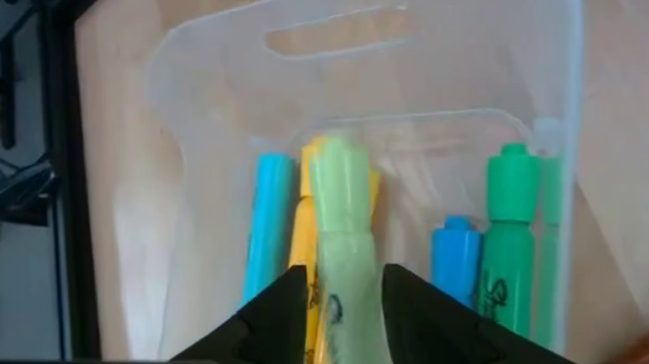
Scanning the photo from its right edge to its left, does the centre come after or before the blue marker at column 455, row 238?
after
Which way, left or right, should a helper shove the blue marker at column 455, row 238, as seen by the camera, so the gap between it and the gripper shrinks?
left
If I widen the canvas only on the side where the green marker at column 513, row 166 lies relative to the gripper, do I extend the left or right edge?
right
